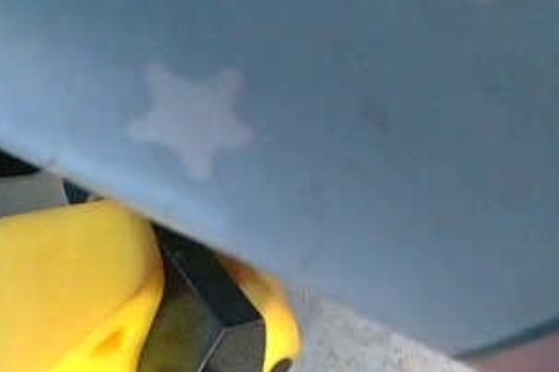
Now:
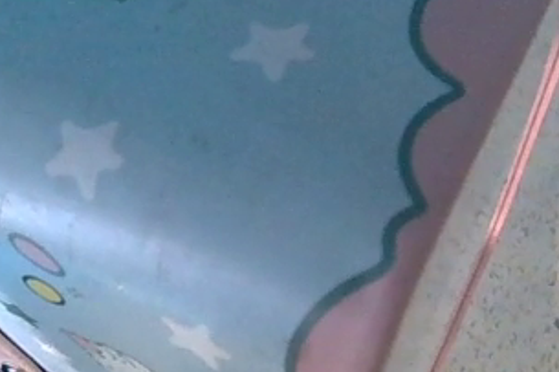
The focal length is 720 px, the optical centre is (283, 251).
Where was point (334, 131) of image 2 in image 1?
moved
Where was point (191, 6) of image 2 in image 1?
moved
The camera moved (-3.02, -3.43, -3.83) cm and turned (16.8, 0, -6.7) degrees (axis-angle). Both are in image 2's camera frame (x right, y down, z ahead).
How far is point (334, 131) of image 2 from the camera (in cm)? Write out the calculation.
Same point in image 1: it moved, so can't triangulate
Estimated depth ≈ 6.5 cm
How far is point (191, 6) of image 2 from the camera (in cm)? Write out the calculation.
Same point in image 1: it moved, so can't triangulate
Estimated depth ≈ 7.2 cm
